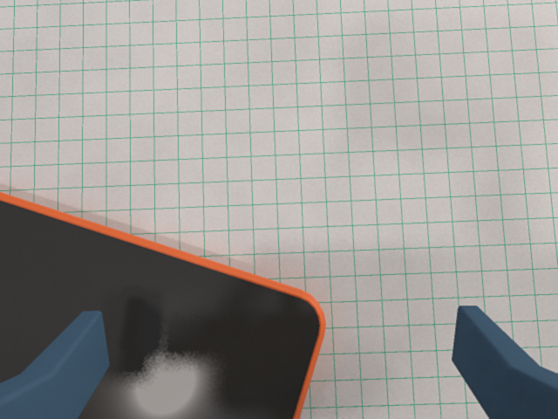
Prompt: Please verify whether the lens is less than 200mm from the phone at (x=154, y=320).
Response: Yep

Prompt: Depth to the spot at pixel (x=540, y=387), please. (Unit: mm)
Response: 84

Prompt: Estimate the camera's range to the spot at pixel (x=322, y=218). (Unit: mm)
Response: 139

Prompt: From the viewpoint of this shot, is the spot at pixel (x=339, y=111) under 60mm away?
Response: Nope

